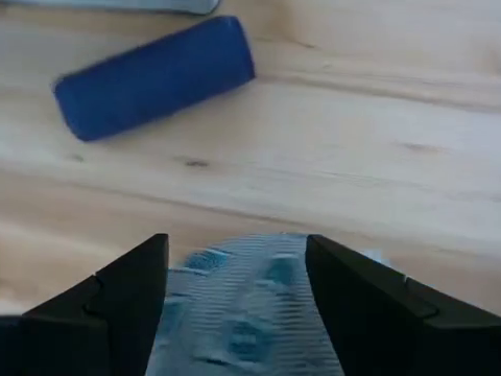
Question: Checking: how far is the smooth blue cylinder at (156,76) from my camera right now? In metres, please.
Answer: 0.177

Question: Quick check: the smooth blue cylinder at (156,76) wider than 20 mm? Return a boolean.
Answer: true

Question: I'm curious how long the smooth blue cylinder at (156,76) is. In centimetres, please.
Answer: 10.7

